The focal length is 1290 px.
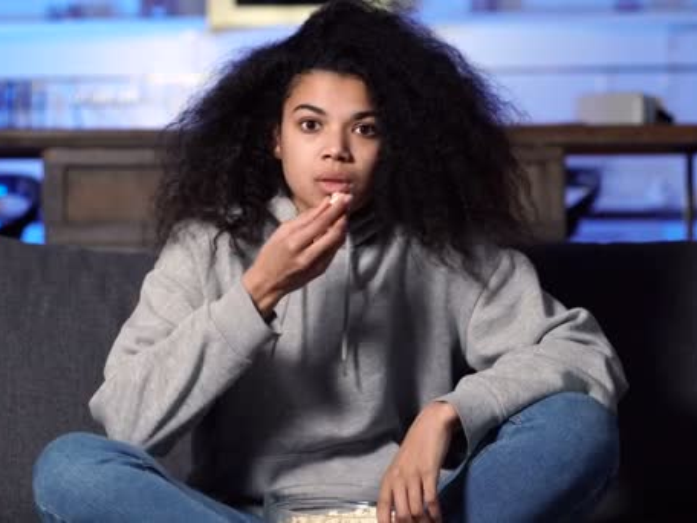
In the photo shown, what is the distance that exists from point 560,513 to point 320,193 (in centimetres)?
45

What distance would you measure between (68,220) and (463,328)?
1.76 metres

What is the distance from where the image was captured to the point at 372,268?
5.12ft

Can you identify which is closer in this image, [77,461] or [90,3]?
[77,461]

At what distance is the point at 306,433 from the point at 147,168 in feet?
5.62

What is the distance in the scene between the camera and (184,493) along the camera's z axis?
1.24 metres

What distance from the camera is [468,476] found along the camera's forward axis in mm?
1265

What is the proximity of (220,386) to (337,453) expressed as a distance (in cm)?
22

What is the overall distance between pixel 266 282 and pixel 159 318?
0.18 m

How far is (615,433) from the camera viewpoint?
4.25ft

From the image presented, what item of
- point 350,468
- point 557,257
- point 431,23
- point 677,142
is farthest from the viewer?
point 431,23

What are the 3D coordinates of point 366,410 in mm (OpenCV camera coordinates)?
(20, 173, 1495)

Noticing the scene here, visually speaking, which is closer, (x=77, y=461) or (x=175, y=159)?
(x=77, y=461)

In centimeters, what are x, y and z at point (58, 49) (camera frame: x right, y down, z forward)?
(-120, -88, 533)

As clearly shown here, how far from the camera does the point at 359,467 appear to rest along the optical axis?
1479 millimetres

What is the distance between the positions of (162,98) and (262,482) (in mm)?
3981

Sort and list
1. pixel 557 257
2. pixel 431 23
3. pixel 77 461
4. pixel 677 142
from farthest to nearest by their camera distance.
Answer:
1. pixel 431 23
2. pixel 677 142
3. pixel 557 257
4. pixel 77 461

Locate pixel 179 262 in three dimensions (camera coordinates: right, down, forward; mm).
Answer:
(-197, 1, 1506)

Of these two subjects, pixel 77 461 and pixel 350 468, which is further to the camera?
pixel 350 468

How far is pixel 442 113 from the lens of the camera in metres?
1.56

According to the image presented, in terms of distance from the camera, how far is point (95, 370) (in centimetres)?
165

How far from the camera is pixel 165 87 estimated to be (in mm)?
5300

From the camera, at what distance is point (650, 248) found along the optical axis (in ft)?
5.77
